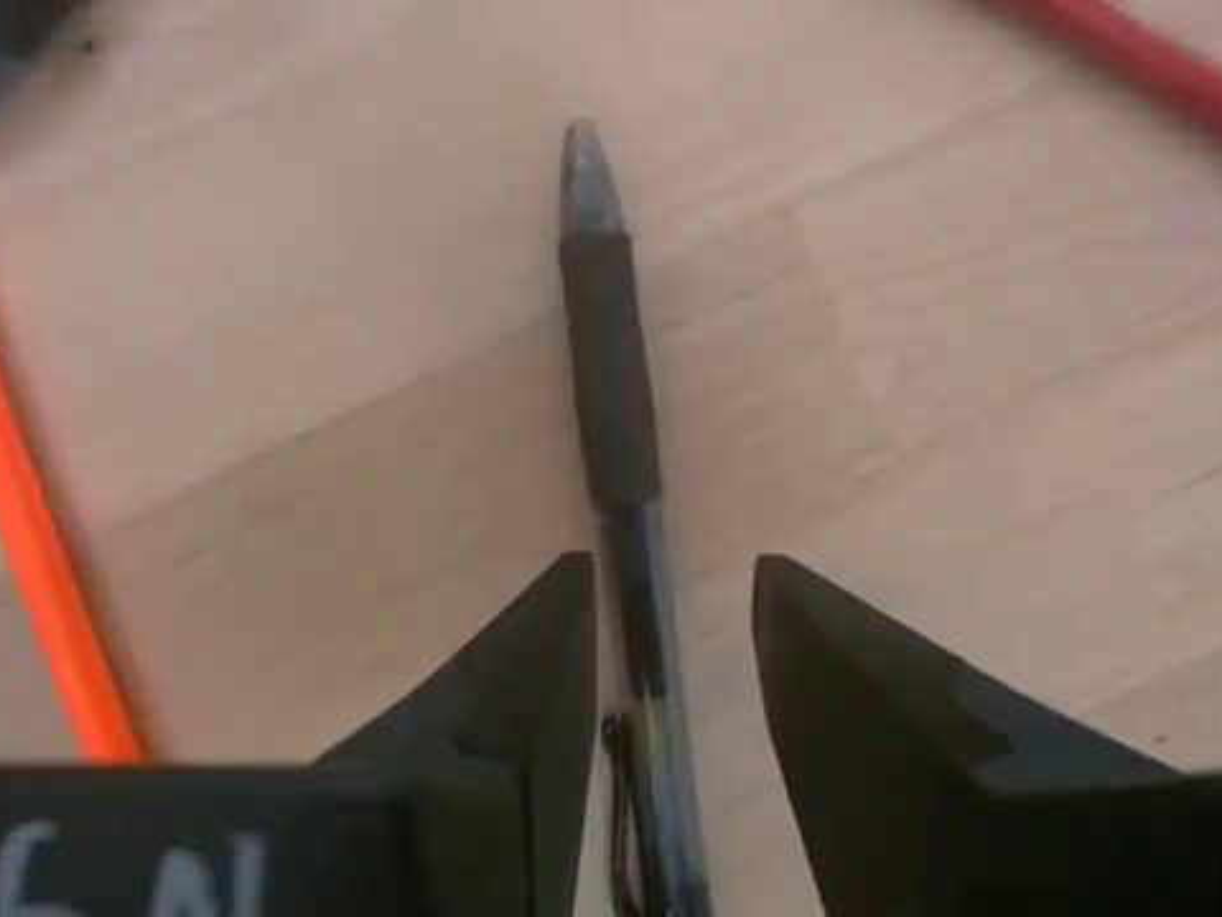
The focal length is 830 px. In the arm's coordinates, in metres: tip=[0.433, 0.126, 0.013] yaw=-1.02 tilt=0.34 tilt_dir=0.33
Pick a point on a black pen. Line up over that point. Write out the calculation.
Black pen: at (645, 734)
Where the gripper would land: (646, 577)
Offset right in the picture ~ 0.000 m
Offset up in the picture ~ -0.025 m
Picture right, in the arm's axes = (cos(yaw), sin(yaw)) = (cos(-1.02), sin(-1.02)) = (0.523, -0.852)
Picture up, in the arm's axes = (-sin(yaw), cos(yaw)) = (0.852, 0.523)
Move = offset right * picture right + offset up * picture up = 0.000 * (0.523, -0.852) + (-0.025) * (0.852, 0.523) = (-0.021, -0.013) m
New position = tip + move = (0.433, 0.126) + (-0.021, -0.013) = (0.412, 0.113) m
Length of the move = sqrt((-0.021)**2 + (-0.013)**2) = 0.025 m
Lined up already (within 0.02 m)? 0.025 >= 0.02, so no
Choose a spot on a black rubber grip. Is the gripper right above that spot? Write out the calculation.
Black rubber grip: at (594, 255)
Where the gripper would land: (646, 577)
Offset right in the picture ~ -0.008 m
Offset up in the picture ~ 0.047 m
Picture right, in the arm's axes = (cos(yaw), sin(yaw)) = (cos(-1.02), sin(-1.02)) = (0.523, -0.852)
Picture up, in the arm's axes = (-sin(yaw), cos(yaw)) = (0.852, 0.523)
Move = offset right * picture right + offset up * picture up = -0.008 * (0.523, -0.852) + 0.047 * (0.852, 0.523) = (0.036, 0.031) m
New position = tip + move = (0.433, 0.126) + (0.036, 0.031) = (0.469, 0.157) m
Length of the move = sqrt(0.036**2 + 0.031**2) = 0.048 m
Lined up (within 0.02 m)? 0.048 >= 0.02, so no
